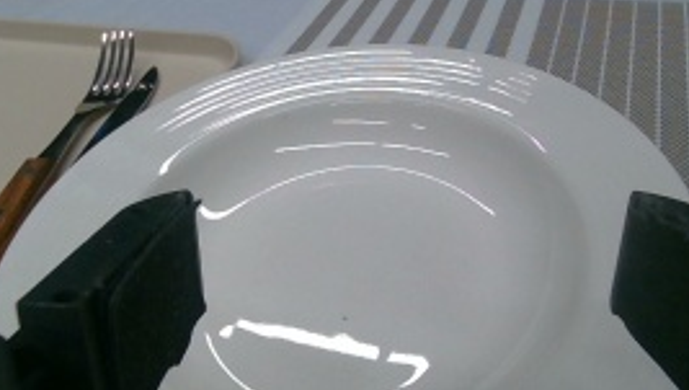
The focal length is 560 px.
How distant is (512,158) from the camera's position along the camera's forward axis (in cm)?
20.1

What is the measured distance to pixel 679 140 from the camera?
23.0 centimetres

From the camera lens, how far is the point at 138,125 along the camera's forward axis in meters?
0.227

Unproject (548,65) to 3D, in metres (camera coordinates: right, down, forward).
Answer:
(0.103, -0.065, 0.282)

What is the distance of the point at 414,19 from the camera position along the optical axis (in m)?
0.339

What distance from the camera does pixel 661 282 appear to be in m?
0.085

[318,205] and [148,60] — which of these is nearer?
[318,205]

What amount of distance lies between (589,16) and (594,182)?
178mm

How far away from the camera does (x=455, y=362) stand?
16.0 centimetres

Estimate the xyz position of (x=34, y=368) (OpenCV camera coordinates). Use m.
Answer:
(-0.036, 0.020, 0.066)

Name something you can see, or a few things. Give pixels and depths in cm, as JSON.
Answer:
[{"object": "fork", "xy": [107, 94], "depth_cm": 31.5}, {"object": "plate", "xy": [385, 223], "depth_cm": 20.9}]

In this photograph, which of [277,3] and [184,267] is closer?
[184,267]

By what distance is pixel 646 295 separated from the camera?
0.089 m

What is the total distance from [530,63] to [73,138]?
233 millimetres

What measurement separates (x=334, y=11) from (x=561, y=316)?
267 millimetres

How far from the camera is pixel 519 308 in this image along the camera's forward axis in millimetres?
166

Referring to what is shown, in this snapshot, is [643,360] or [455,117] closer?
[643,360]
